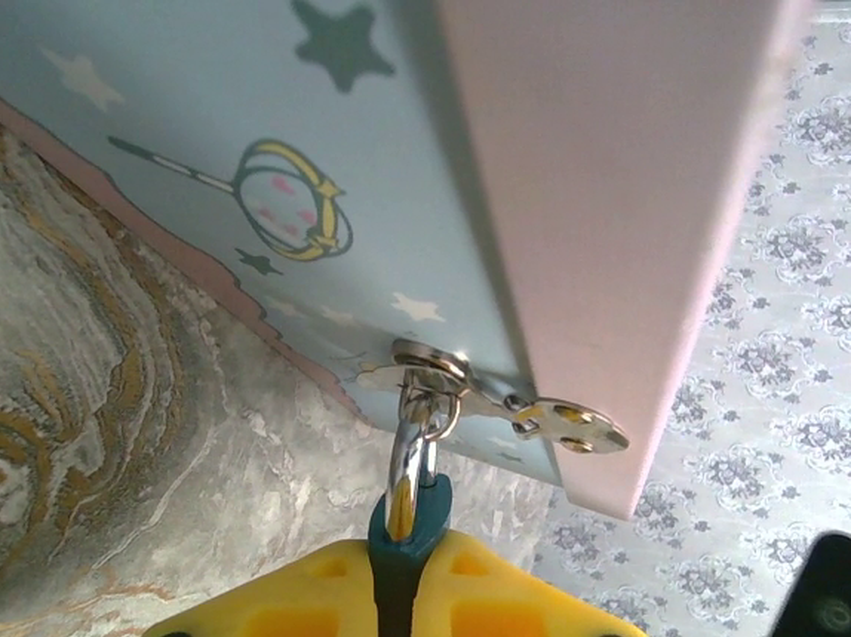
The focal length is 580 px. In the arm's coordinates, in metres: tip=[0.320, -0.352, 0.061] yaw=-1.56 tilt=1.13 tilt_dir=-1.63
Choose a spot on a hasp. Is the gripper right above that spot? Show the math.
Hasp: pixel (436, 363)
Going straight down, the gripper lands at: (183, 492)
Error right in the image ≈ 0.014 m
Error up in the image ≈ 0.031 m
Image right, in the arm's axes = (cos(yaw), sin(yaw)) = (cos(-1.56), sin(-1.56)) = (0.011, -1.000)
Image up, in the arm's axes = (-sin(yaw), cos(yaw)) = (1.000, 0.011)
Move = error right * image right + error up * image up = 0.014 * (0.011, -1.000) + 0.031 * (1.000, 0.011) = (0.031, -0.014) m
Target = tip + move = (0.320, -0.352) + (0.031, -0.014) = (0.351, -0.366) m
Length of the move = sqrt(0.031^2 + (-0.014)^2) = 0.034 m
Lined up (within 0.02 m)? 0.034 >= 0.02, so no
